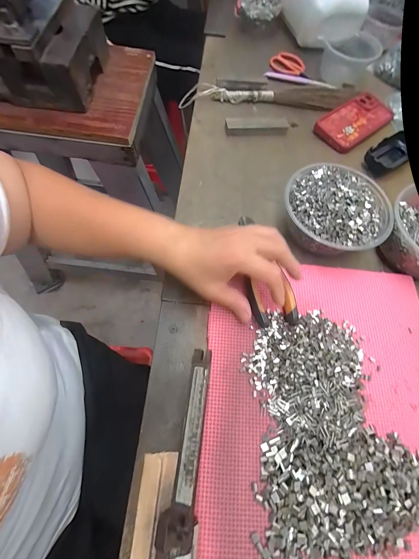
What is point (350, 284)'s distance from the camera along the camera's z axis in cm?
31.1

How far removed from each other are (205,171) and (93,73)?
346 mm

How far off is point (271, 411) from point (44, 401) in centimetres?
20.6

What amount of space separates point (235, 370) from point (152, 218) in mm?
183

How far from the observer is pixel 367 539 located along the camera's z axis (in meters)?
0.204

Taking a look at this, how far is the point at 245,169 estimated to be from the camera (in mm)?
398

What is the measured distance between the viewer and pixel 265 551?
203 millimetres

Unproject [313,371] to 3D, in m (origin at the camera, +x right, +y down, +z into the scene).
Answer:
(0.107, 0.095, 0.250)

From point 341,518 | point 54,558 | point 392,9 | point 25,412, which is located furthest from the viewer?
point 392,9

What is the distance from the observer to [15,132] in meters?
0.456

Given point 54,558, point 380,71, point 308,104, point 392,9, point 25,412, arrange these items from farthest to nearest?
point 392,9 > point 380,71 > point 308,104 > point 54,558 > point 25,412

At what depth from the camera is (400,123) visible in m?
0.466

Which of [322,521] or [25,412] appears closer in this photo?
[25,412]

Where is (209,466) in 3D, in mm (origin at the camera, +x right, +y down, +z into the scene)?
(0, 175, 227)

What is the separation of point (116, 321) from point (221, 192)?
2.561ft

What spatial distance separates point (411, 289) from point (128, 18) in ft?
3.351

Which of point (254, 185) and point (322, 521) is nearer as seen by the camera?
point (322, 521)

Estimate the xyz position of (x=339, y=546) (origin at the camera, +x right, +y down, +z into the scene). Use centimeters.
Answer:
(11.0, 22.7, 20.6)

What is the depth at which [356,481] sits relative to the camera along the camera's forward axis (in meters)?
0.209

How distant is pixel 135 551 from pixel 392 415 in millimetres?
276

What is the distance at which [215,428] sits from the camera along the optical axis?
23.9cm

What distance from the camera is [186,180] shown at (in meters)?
0.374

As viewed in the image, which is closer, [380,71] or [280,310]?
[280,310]
